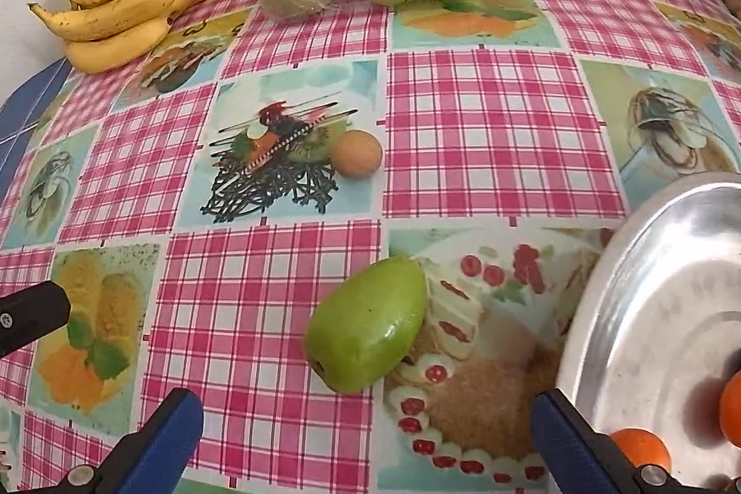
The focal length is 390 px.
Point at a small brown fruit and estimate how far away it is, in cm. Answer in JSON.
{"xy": [356, 153], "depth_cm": 18.0}
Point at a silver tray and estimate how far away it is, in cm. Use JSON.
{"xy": [685, 238], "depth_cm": 13.9}
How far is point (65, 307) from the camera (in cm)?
11.9
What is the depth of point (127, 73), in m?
0.30
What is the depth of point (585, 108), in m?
0.19
